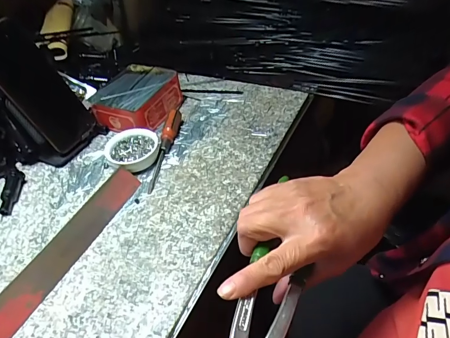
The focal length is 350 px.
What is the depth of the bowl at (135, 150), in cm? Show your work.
Edges: (104, 150), (159, 150)
Actual span parallel to the image plane: about 7.5 cm
Span in the image = 159 - 104 = 55 px
Distance from the camera = focal length * actual span / span in the image = 350 * 7.5 / 55 = 47.7 cm
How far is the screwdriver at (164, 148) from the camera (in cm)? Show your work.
Edges: (177, 109), (149, 194)
Actual span parallel to the image plane: about 12.4 cm
Span in the image = sqrt((177 - 149)^2 + (194 - 109)^2) = 89 px
Distance from the camera = focal length * actual span / span in the image = 350 * 12.4 / 89 = 48.8 cm
